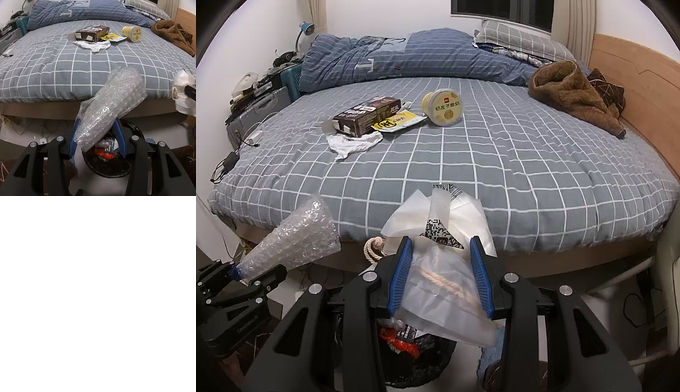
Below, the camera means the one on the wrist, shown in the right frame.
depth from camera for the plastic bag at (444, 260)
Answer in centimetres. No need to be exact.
approx. 11 cm

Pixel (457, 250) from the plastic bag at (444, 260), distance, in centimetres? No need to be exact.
approx. 1 cm

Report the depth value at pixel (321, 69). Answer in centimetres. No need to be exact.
approx. 73 cm

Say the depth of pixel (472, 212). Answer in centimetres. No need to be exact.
approx. 13 cm

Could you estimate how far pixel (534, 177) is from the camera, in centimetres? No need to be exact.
approx. 28 cm

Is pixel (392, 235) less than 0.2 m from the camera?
yep

